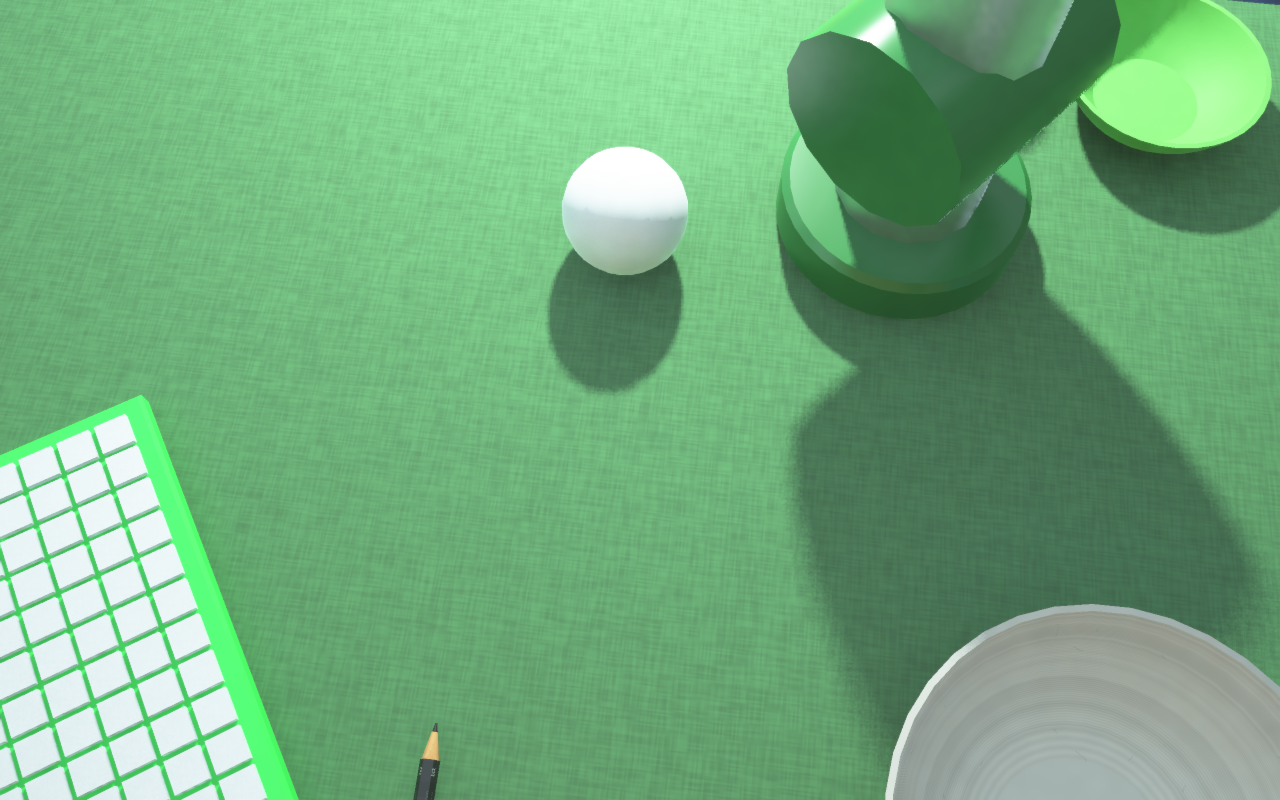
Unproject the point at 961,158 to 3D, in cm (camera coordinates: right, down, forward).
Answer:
(13.5, -10.1, 48.8)

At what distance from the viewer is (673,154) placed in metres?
0.671

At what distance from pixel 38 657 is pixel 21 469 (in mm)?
96

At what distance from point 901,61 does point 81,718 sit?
458 millimetres

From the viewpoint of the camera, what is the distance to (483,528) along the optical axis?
0.578m

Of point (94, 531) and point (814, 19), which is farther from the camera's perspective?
point (814, 19)

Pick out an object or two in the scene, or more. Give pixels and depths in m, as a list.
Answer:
- ball [625, 210]: 0.582 m

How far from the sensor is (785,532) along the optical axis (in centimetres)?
57.7

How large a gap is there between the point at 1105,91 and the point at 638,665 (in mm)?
434

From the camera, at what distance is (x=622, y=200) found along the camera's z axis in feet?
1.908

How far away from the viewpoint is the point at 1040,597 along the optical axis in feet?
1.851

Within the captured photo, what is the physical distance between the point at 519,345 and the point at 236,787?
0.253 metres

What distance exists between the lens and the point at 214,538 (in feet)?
1.886

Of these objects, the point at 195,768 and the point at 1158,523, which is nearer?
the point at 195,768

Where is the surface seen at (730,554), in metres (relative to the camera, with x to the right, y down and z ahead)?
(0.045, 0.076, 0.573)

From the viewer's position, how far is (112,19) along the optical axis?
0.710m

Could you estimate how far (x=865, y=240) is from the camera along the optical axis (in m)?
0.606

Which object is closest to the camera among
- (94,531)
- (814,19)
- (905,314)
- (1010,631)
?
(1010,631)
